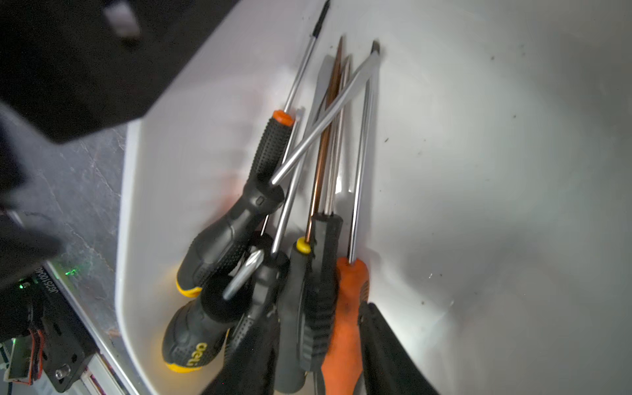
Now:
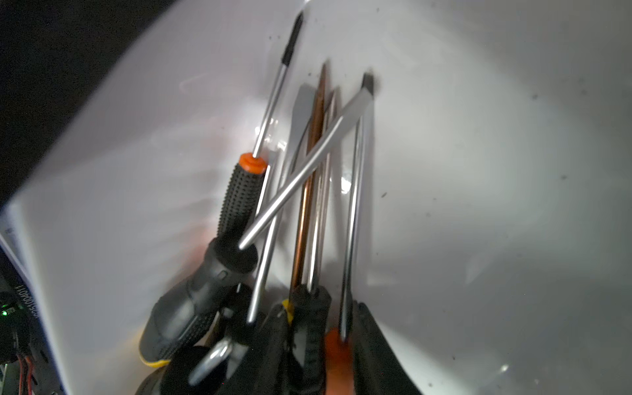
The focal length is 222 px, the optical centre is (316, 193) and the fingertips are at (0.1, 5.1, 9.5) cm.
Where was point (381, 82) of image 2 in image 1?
[385, 50]
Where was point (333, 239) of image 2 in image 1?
[343, 182]
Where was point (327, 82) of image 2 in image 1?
[342, 51]
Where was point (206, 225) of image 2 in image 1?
[238, 175]
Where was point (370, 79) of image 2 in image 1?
[377, 46]
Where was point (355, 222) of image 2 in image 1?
[363, 163]
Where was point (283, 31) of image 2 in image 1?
[314, 13]
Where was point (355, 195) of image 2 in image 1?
[363, 141]
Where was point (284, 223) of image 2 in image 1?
[305, 172]
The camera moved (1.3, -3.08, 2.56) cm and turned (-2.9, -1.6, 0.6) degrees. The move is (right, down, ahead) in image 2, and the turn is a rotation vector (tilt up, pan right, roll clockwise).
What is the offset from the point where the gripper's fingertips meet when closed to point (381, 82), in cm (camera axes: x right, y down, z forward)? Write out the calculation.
In image 1: (385, 50)
Lens distortion: small, but non-square pixels can throw off triangulation
Estimated depth ≈ 8.8 cm
Right of the camera ≈ 2.6 cm
Down from the camera ≈ -4.1 cm
From the fingertips = (right, down, depth) - fingertips = (2.6, -4.1, 8.8) - (0.1, 5.1, 9.5) = (2.5, -9.2, -0.7) cm
Between the fingers? no
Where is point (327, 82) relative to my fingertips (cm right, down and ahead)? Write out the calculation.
In image 1: (342, 51)
Lens distortion: small, but non-square pixels can throw off triangulation
Estimated depth ≈ 9.6 cm
Right of the camera ≈ 0.5 cm
Down from the camera ≈ -4.5 cm
From the fingertips = (right, down, depth) - fingertips = (0.5, -4.5, 9.6) - (0.1, 5.1, 9.5) = (0.4, -9.6, 0.1) cm
Between the fingers? no
